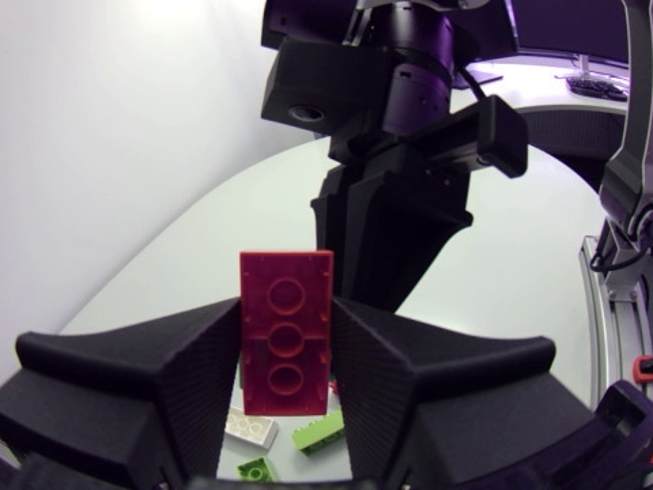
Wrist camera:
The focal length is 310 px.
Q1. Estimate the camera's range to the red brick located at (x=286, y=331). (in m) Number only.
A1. 0.108

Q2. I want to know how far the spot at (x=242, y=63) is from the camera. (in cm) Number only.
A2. 87.5

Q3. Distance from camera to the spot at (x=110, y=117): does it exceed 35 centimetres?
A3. Yes.

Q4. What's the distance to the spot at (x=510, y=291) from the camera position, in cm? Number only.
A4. 35.1

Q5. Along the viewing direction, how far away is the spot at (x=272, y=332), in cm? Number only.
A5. 10.6

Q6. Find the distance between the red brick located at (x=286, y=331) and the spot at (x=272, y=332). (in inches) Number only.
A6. 0.2

